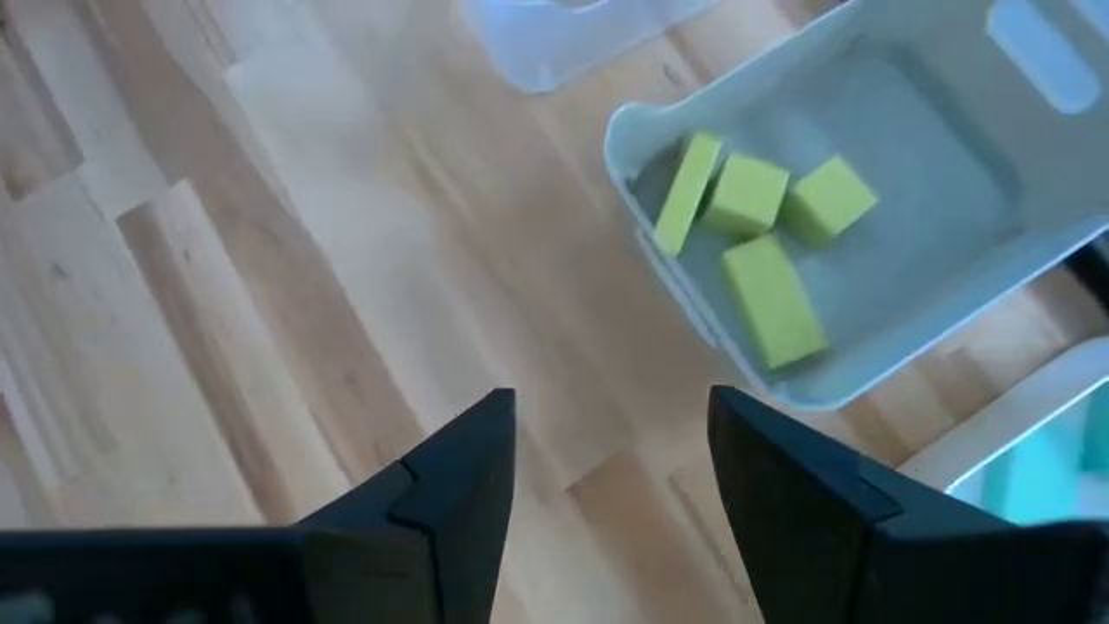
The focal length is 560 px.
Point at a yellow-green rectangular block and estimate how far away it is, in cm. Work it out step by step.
Location: (759, 274)
Endpoints: (747, 243), (798, 359)
Size in pixels = sqrt((798 - 747)^2 + (359 - 243)^2) = 127 px
True size: about 6.0 cm
Distance from the camera = focal length * true size / size in pixels = 560 * 6.0 / 127 = 26.5 cm
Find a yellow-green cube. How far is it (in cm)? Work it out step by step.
Location: (829, 200)
Endpoints: (804, 177), (845, 229)
Size in pixels = sqrt((845 - 804)^2 + (229 - 177)^2) = 66 px
True size: about 3.1 cm
Distance from the camera = focal length * true size / size in pixels = 560 * 3.1 / 66 = 26.3 cm
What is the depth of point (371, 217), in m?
0.302
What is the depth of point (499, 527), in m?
0.090
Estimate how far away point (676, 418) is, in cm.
27.8
